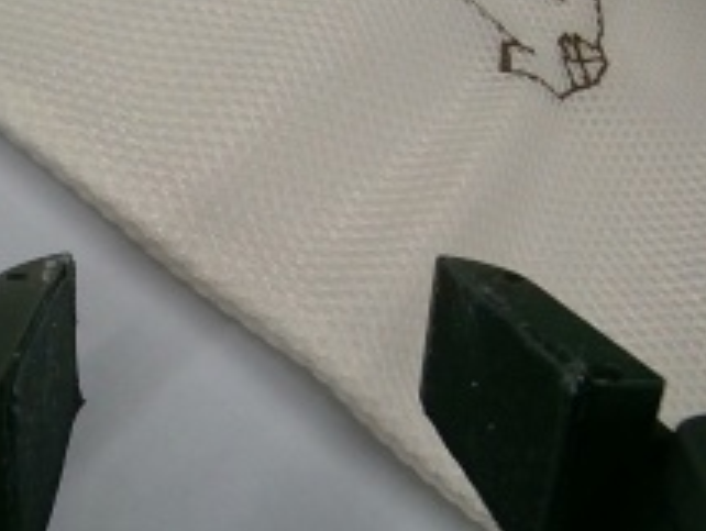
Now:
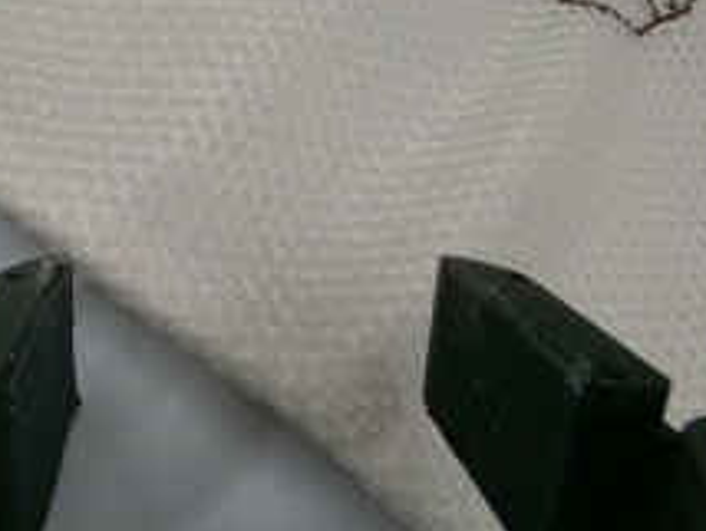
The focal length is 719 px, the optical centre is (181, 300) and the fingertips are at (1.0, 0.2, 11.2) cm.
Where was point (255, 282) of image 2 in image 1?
[277, 264]
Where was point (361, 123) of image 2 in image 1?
[351, 153]
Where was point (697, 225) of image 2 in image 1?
[603, 244]
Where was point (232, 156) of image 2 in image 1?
[257, 171]
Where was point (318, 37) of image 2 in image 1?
[318, 87]
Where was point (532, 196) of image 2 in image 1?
[479, 213]
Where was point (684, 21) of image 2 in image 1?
[595, 90]
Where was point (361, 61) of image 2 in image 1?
[351, 105]
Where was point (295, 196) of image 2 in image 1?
[303, 204]
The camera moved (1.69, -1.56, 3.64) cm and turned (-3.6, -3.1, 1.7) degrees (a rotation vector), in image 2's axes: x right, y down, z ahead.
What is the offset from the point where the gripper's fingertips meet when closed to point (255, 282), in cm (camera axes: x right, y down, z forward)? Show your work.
Match in image 1: (277, 264)
Lens distortion: small
Corrected for the turn = (277, 264) rotated by (3.6, 3.1, -1.7) degrees = (316, 215)
Parallax in y = 215 − 282 = -67 px
Pixels from centre = 215 − 300 = -85 px
Depth = (focal length × move down − pixels from centre × move ahead) / parallax = (719 × (-1.56) − (-85) × 3.64) / (-67) = (-1121.64 − (-309.4)) / (-67) = -812.24 / (-67) = 12.1 cm
Right of the camera = (x − centre x) × depth / focal length = (255 − 181) × 12.1 / 719 = 1.2 cm
Down from the camera = (y − centre y) × depth / focal length = (282 − 300) × 12.1 / 719 = -0.3 cm
From the fingertips = (right, down, depth) − fingertips = (1.2, -0.3, 12.1) − (1.0, 0.2, 11.2) = (0.2, -0.5, 0.9) cm
Between the fingers? maybe
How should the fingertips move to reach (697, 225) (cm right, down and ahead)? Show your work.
Match in image 1: (603, 244)
Lens distortion: small
Corrected for the turn = (603, 244) rotated by (3.6, 3.1, -1.7) degrees = (658, 182)
Parallax in y = 182 − 225 = -43 px
Pixels from centre = 182 − 300 = -118 px
Depth = (focal length × move down − pixels from centre × move ahead) / parallax = (719 × (-1.56) − (-118) × 3.64) / (-43) = (-1121.64 − (-429.52)) / (-43) = -692.12 / (-43) = 16.1 cm
Right of the camera = (x − centre x) × depth / focal length = (697 − 181) × 16.1 / 719 = 11.6 cm
Down from the camera = (y − centre y) × depth / focal length = (225 − 300) × 16.1 / 719 = -1.7 cm
From the fingertips = (right, down, depth) − fingertips = (11.6, -1.7, 16.1) − (1.0, 0.2, 11.2) = (10.6, -1.9, 4.9) cm
Between the fingers? no
